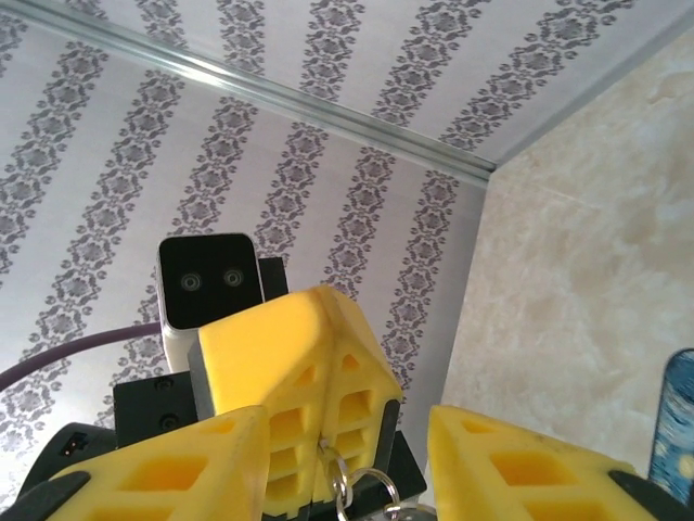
Of the surface at column 22, row 315 and the key @ column 323, row 447, is the latter farther from the camera? -> no
quick q: the surface at column 136, row 109 farther from cam than the surface at column 21, row 475? -> yes
Please give distance of the surface at column 136, row 109 from the key @ column 323, row 447. (Unit: centimeters) Roughly is fine. Reply in plain English. -> 79 centimeters
Between the surface at column 545, row 430 and the surface at column 364, row 183, which is further from where the shot was taken? Reply in plain English. -> the surface at column 364, row 183
depth from camera for the surface at column 164, row 208
(Unit: centimeters) Roughly is fine. Reply in plain English. -> Close to 72 centimeters.
Give the 3D distance separating the surface at column 21, row 475 and the surface at column 22, row 315. (Unit: centimeters) Roughly is fine. Reply in plain English. -> Around 24 centimeters.
Say the depth of the surface at column 357, row 64. (Unit: centimeters) Roughly is fine. Reply in plain English. -> 66 centimeters.
The surface at column 364, row 183 is how far from the surface at column 164, row 208, in centimeters? Roughly is fine. Reply in plain English. -> Looks like 35 centimeters.
